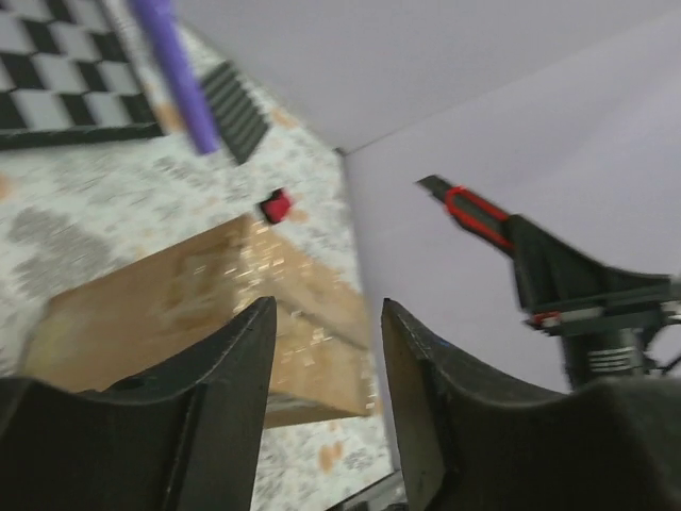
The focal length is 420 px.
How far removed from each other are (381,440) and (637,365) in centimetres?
57.0

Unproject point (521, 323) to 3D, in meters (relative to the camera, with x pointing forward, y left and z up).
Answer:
(0.780, -0.356, -0.120)

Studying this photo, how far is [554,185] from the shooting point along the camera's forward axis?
0.805 metres

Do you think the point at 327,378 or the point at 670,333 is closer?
the point at 327,378

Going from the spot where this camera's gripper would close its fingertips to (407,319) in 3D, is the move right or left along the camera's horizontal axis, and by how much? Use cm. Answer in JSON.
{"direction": "right", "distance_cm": 2.3}

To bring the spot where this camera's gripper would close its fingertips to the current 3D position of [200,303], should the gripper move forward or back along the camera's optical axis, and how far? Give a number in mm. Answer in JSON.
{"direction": "forward", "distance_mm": 88}

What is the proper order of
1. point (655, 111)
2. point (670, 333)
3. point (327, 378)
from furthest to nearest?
1. point (655, 111)
2. point (670, 333)
3. point (327, 378)

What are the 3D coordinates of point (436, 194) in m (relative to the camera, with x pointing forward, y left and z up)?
(0.372, -0.093, 0.058)

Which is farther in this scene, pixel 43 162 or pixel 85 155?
pixel 85 155

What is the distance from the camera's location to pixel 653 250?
2.297 ft

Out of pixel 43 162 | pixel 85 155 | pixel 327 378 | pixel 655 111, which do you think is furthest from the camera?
pixel 655 111

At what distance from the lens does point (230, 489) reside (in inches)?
3.49

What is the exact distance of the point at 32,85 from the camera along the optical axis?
369 mm

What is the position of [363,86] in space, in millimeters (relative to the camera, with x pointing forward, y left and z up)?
(854, -64, 354)

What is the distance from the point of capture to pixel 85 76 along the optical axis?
420 millimetres

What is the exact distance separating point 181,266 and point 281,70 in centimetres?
63.3

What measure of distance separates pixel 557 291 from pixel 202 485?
0.321 meters

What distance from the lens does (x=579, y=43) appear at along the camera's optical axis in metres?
0.830

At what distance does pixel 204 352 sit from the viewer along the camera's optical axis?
94mm

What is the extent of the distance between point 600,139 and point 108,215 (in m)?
0.840

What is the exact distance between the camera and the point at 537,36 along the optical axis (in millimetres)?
797

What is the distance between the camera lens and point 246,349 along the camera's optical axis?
0.102 m

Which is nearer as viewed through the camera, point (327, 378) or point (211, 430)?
point (211, 430)

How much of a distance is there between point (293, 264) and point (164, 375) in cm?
20.6

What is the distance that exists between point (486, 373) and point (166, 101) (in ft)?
1.873

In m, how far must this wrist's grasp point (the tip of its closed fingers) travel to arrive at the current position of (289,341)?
0.117

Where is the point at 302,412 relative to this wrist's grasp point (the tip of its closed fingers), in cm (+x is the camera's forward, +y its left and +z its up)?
(13.6, 1.9, -8.7)
